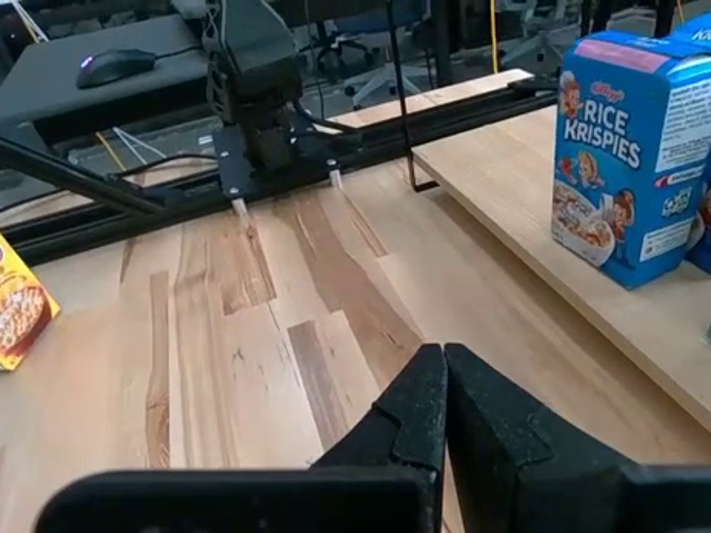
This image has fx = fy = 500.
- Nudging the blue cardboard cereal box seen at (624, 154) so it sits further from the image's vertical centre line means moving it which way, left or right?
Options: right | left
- right
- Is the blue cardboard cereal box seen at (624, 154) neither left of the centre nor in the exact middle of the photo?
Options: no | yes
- yes
